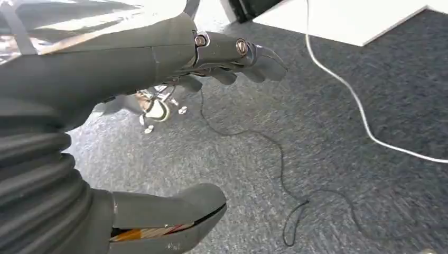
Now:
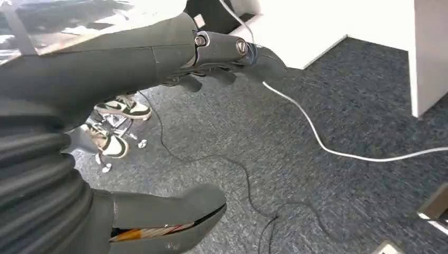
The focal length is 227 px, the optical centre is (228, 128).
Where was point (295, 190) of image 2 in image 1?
[331, 178]
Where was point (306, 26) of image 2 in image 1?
out of view
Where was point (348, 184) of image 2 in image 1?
[394, 181]
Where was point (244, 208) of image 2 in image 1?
[275, 187]
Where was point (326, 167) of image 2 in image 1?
[371, 159]
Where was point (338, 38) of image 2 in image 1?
[415, 10]
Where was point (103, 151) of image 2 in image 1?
[146, 113]
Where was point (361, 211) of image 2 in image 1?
[404, 213]
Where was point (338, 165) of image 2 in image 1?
[385, 158]
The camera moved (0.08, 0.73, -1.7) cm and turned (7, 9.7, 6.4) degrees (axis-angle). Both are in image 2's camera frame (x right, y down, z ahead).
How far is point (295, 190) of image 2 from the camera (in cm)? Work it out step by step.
Match in image 1: (331, 178)
Lens distortion: small
Without the rotation = (331, 178) rotated by (-7, -9.7, -6.4) degrees = (296, 194)
Shift in y = 194 - 190 = 4 px, too small to triangulate
Depth: about 70.9 cm
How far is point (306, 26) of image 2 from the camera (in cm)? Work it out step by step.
Match in image 1: out of view, so can't triangulate
Depth: about 135.4 cm
